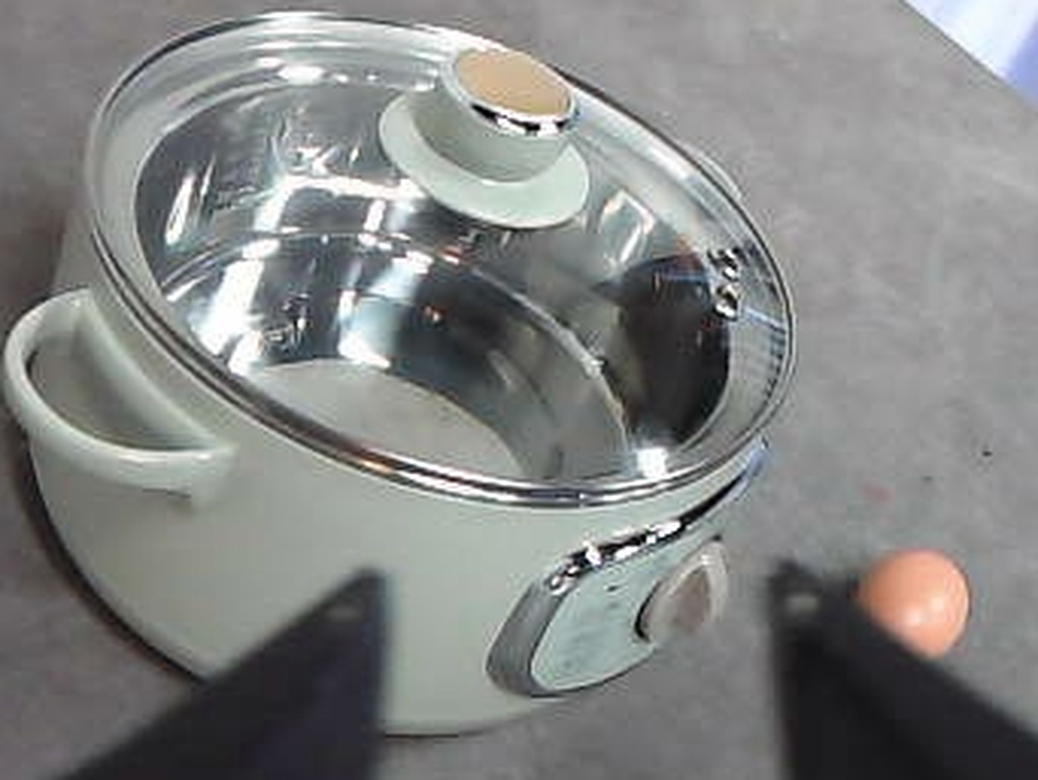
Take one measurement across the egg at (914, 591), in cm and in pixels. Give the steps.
Physical size ≈ 4.3 cm
Edges: (875, 561), (964, 629)
Size in the image = √((964 - 875)² + (629 - 561)²) = 112 px
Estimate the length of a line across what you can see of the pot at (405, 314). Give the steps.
Physical size ≈ 21.8 cm
Edges: (59, 272), (752, 476)
Size in the image = √((752 - 59)² + (476 - 272)²) = 722 px
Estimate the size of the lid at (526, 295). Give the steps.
Physical size ≈ 23.2 cm
Edges: (99, 118), (777, 400)
Size in the image = √((777 - 99)² + (400 - 118)²) = 734 px
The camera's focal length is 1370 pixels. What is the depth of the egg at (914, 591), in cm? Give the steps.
Depth = focal length × physical size / size in the image = 1370 × 4.3 / 112 = 52.6 cm
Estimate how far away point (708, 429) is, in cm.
43.7
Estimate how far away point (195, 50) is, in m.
0.471
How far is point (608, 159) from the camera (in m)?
0.526
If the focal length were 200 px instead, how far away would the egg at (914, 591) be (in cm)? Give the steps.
Depth = focal length × physical size / size in the image = 200 × 4.3 / 112 = 7.7 cm
